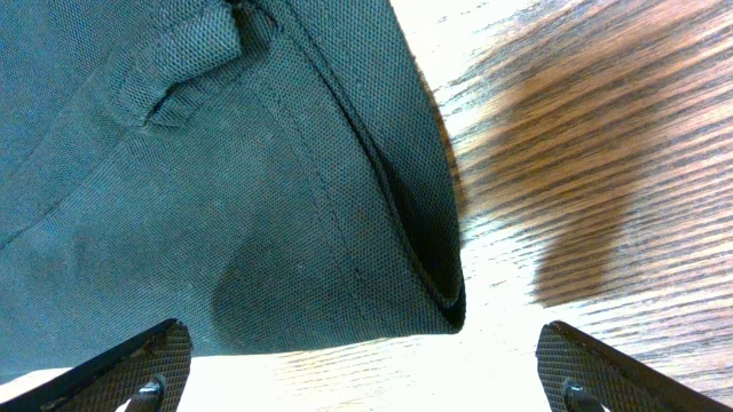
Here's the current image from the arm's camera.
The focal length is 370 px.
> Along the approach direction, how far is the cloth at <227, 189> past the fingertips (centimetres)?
3.6 centimetres more.
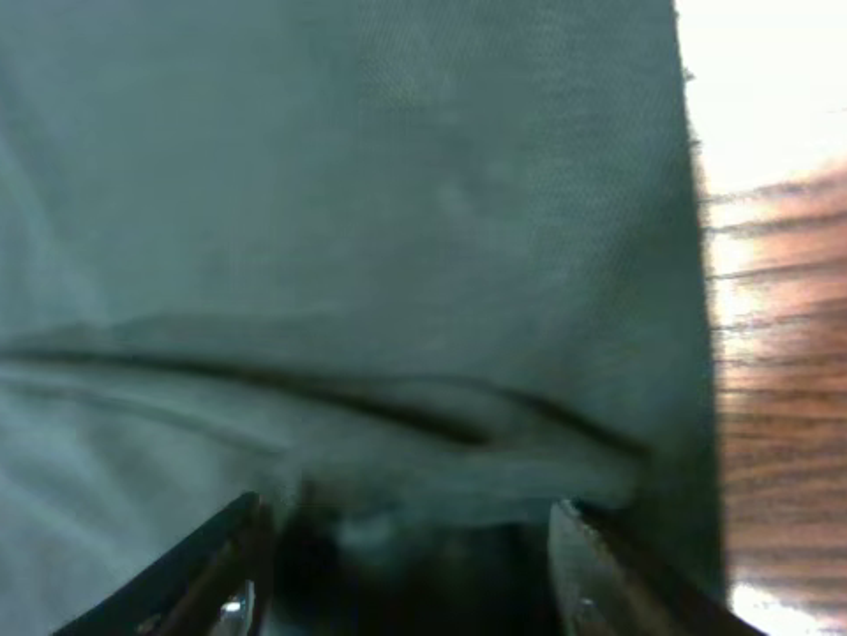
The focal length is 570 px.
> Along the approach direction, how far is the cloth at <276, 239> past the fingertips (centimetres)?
3.6 centimetres more.
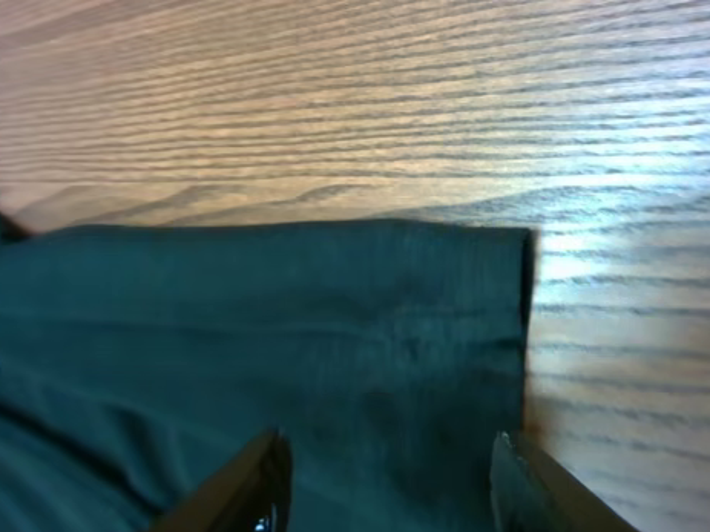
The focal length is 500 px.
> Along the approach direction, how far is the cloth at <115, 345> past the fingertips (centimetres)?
13.6 centimetres more.
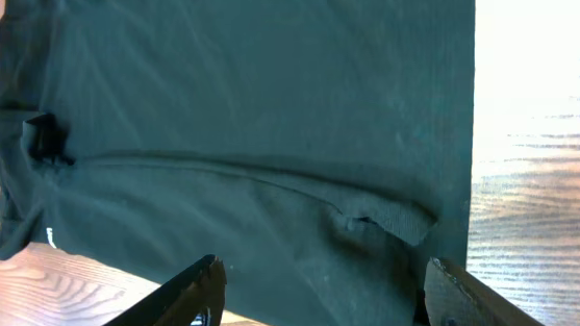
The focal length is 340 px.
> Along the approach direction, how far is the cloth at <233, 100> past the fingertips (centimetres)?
17.8 centimetres more.
